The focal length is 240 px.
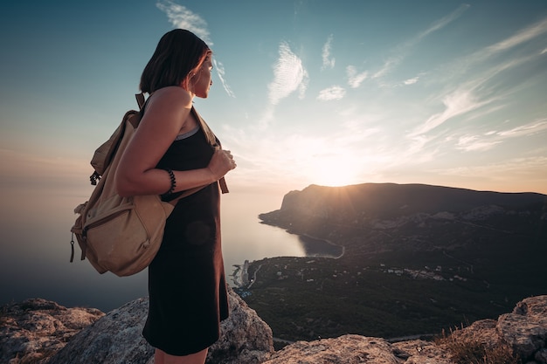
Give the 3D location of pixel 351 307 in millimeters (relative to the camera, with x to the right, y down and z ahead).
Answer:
(17678, 28443, 53500)

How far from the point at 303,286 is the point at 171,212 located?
77585 millimetres

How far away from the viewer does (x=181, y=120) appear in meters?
1.28

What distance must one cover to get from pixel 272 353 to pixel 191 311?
166 inches

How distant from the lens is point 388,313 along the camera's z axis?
175ft

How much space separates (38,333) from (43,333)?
6.3 inches

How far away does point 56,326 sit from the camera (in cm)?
761

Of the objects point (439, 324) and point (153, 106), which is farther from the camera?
point (439, 324)

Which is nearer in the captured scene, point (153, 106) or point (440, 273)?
point (153, 106)

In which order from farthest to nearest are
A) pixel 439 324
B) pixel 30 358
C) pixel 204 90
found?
pixel 439 324, pixel 30 358, pixel 204 90

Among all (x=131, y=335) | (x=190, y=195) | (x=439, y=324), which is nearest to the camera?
(x=190, y=195)

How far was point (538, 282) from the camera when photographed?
71500 millimetres

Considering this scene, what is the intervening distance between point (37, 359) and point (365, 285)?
7971 cm

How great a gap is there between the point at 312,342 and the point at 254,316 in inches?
60.1

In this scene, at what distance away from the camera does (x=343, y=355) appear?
3.41 m

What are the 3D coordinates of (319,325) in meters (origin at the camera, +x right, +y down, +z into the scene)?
(9.09, 28.38, 46.88)

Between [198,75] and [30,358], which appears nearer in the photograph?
[198,75]

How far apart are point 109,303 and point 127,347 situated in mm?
93919

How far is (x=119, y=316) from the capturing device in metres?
4.81

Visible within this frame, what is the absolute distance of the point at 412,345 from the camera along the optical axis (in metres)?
4.31

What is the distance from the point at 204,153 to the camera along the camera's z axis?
5.12 feet

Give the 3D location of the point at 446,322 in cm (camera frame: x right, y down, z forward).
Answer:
(3605, 2939, 4944)

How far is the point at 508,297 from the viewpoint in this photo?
63.3 meters
